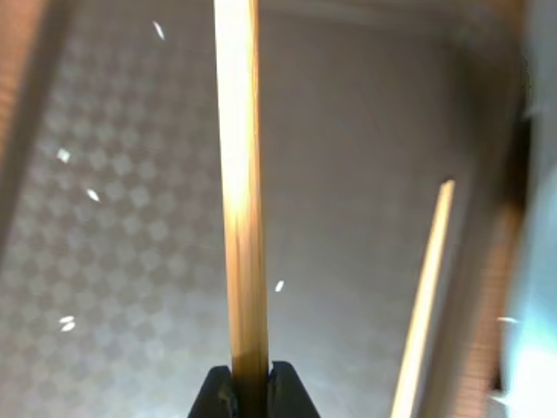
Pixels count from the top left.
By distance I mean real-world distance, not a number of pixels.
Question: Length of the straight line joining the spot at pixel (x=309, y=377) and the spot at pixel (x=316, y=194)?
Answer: That's roughly 4.2 in.

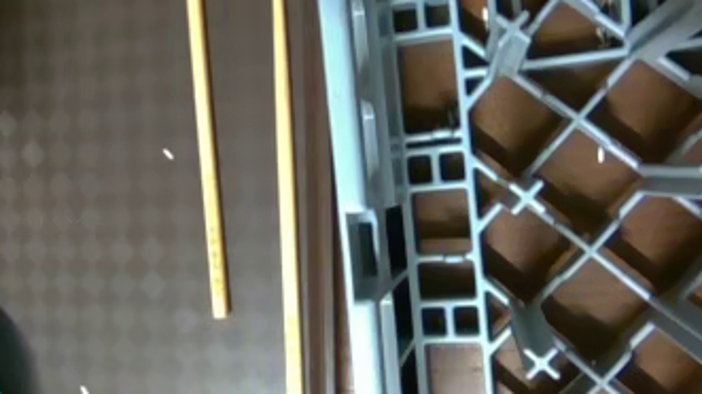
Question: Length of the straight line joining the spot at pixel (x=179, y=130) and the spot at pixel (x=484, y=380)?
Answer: That's roughly 7.3 in.

